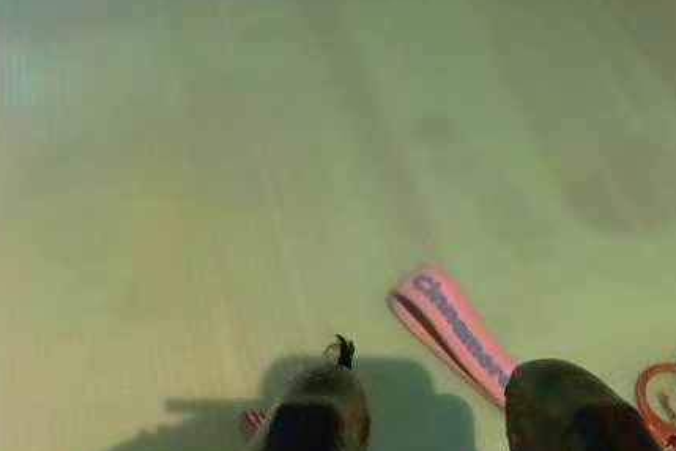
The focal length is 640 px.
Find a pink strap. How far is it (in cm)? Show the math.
Position in the image: (456, 330)
Edges: (439, 356), (478, 317)
Span in the image = √((478 - 439)² + (356 - 317)²) = 55 px
True span ≈ 1.7 cm
Depth = focal length · true span / span in the image = 640 · 1.7 / 55 = 19.8 cm
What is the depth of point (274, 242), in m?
0.22
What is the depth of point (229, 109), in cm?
24.7
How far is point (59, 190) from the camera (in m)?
0.22
